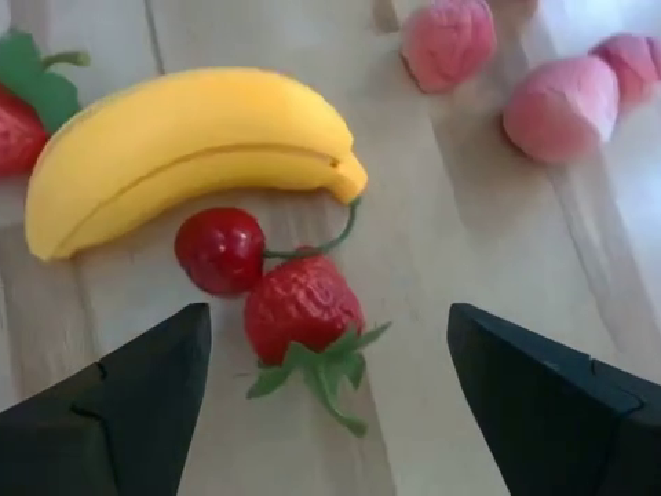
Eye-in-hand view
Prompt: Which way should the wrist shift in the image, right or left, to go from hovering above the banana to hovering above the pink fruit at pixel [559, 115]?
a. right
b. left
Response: a

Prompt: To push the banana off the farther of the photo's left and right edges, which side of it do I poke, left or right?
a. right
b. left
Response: b

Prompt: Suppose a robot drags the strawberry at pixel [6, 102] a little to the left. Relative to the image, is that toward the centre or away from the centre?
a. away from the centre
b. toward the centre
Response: a

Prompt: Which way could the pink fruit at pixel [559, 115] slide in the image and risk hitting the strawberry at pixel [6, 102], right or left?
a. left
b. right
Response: a

